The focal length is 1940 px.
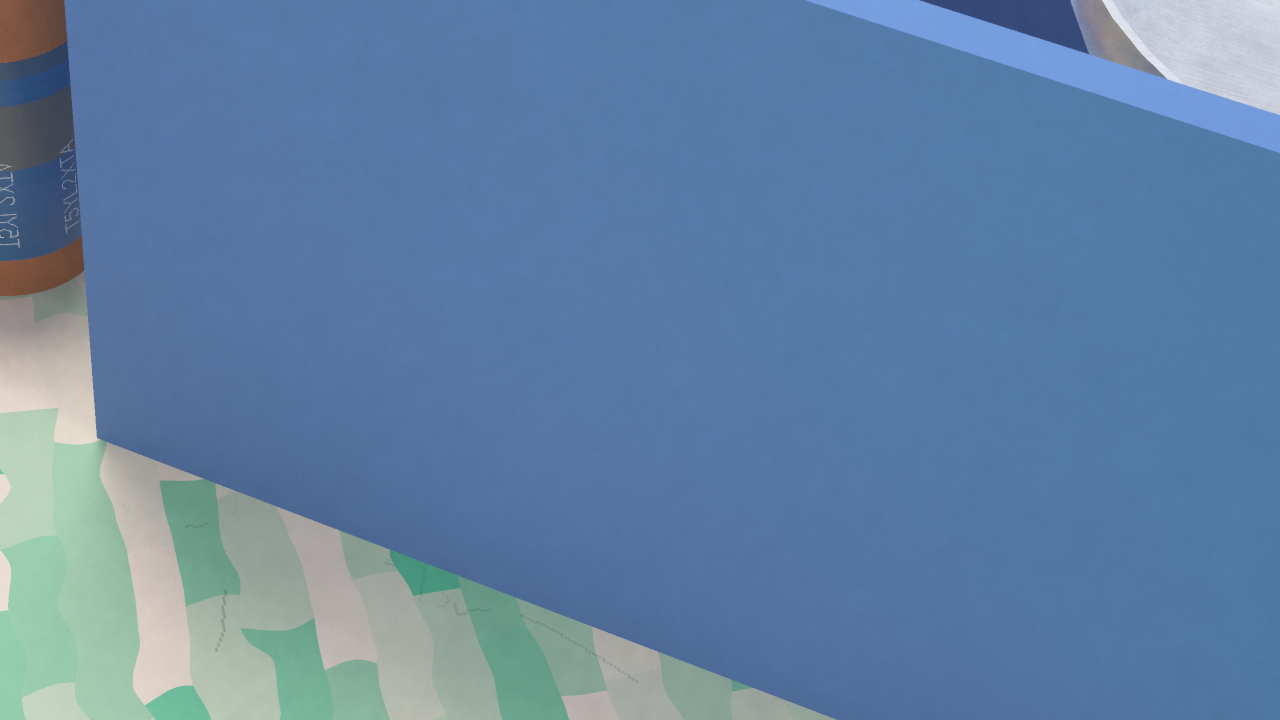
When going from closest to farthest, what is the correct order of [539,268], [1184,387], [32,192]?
1. [1184,387]
2. [539,268]
3. [32,192]

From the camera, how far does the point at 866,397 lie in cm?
46.4

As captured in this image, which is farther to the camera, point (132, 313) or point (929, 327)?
point (132, 313)

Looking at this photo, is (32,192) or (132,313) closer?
(132,313)

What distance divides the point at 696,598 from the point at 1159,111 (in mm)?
203

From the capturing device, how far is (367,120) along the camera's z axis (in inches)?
18.24

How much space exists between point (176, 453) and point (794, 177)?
0.231 meters

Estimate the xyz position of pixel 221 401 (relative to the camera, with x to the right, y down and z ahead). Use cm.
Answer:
(-11.8, 1.2, 54.8)

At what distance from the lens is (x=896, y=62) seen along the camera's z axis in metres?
0.403

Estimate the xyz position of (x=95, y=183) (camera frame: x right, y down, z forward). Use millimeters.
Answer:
(-143, -46, 510)

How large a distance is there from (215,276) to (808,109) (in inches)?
7.15

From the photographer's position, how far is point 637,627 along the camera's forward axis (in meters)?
0.548

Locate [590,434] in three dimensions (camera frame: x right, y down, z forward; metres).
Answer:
(-0.013, 0.019, 0.505)

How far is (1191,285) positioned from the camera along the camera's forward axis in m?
0.413

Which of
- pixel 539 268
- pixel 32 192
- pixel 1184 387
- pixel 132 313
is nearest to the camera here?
pixel 1184 387

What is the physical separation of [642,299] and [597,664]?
12.7cm

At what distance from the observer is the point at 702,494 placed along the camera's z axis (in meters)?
0.505

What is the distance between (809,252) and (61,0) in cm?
24.8

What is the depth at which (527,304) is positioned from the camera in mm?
483

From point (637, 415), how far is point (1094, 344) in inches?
4.77

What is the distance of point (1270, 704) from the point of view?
482mm

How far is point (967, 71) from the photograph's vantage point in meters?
0.399
